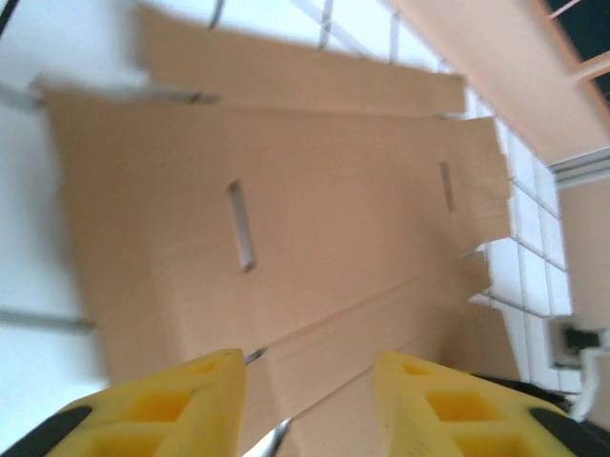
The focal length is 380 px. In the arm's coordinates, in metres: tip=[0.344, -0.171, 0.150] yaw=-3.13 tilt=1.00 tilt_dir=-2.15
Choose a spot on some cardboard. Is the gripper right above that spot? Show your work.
Cardboard: at (242, 69)
Where the gripper would land: (132, 358)
Offset right in the image ≈ 0.048 m
Offset up in the image ≈ 0.202 m
Image right, in the arm's axes = (cos(yaw), sin(yaw)) = (cos(-3.13), sin(-3.13)) = (-1.000, -0.012)
Image up, in the arm's axes = (-sin(yaw), cos(yaw)) = (0.012, -1.000)
Move = offset right × image right + offset up × image up = 0.048 × (-1.000, -0.012) + 0.202 × (0.012, -1.000) = (-0.046, -0.203) m
Target = tip + move = (0.344, -0.171) + (-0.046, -0.203) = (0.298, -0.374) m
Distance to move = √((-0.046)² + (-0.203)²) = 0.208 m
Lined up (within 0.02 m)? 0.208 ≥ 0.02, so no
